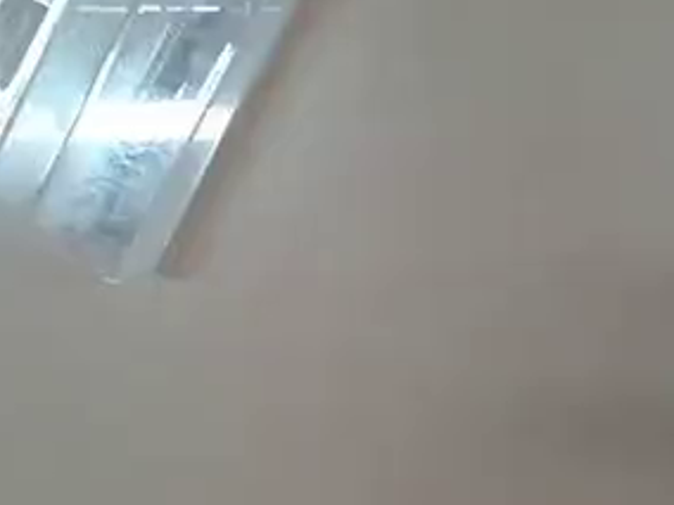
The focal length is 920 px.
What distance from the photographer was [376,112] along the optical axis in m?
0.630

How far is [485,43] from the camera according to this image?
0.619 m

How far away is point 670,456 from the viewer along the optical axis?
24.42 inches

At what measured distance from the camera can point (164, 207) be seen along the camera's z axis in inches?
25.45

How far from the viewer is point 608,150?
2.013 ft

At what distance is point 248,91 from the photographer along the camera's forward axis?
63.8 centimetres

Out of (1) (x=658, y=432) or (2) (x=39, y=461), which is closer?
(1) (x=658, y=432)

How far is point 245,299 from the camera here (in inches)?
25.47

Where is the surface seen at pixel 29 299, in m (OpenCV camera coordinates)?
(-0.211, 0.034, 0.664)

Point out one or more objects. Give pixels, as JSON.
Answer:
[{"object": "clear plastic holder", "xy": [15, 43]}]

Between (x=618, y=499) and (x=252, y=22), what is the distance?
0.412m

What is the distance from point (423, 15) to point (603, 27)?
120 millimetres

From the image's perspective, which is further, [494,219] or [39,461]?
[39,461]

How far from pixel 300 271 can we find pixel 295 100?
4.50 inches

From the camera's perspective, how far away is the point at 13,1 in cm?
56.7

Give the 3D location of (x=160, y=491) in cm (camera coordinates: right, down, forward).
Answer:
(-12.5, 17.2, 66.2)

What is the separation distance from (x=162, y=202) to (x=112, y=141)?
51 mm
